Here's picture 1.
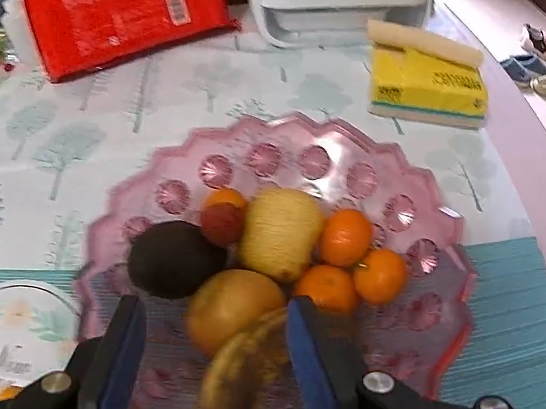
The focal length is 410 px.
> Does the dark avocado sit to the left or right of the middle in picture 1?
Left
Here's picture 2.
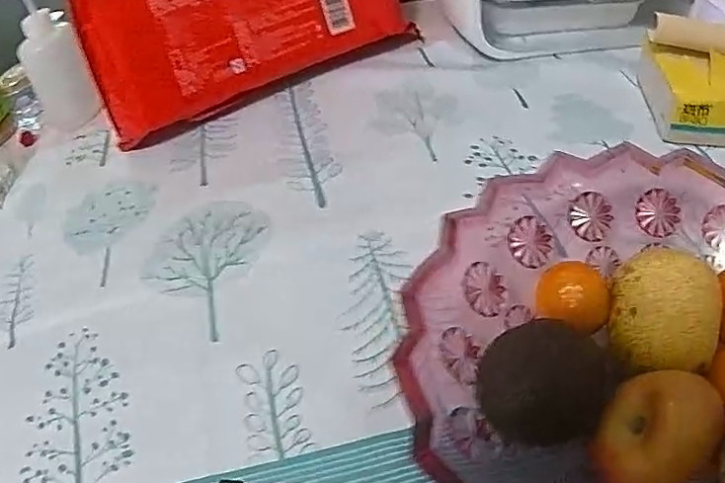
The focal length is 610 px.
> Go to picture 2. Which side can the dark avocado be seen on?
Right
